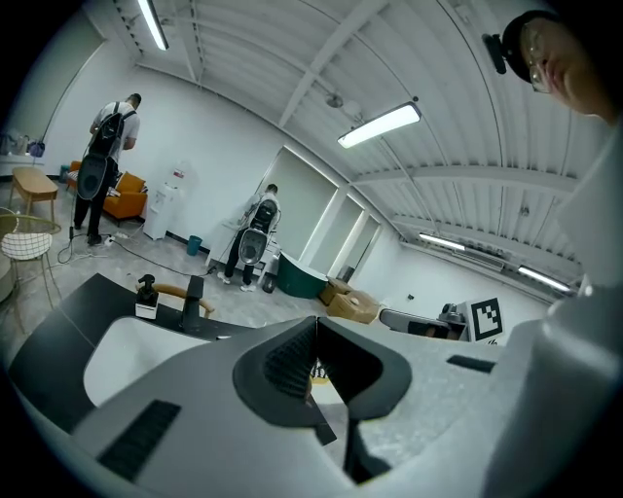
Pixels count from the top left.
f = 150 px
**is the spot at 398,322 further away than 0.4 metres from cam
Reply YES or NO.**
NO

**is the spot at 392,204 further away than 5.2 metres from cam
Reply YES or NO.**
NO

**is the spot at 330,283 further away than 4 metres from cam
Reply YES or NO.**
NO

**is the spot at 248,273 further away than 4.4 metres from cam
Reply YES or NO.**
NO

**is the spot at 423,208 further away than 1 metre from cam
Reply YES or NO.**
YES

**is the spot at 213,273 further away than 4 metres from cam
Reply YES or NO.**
NO

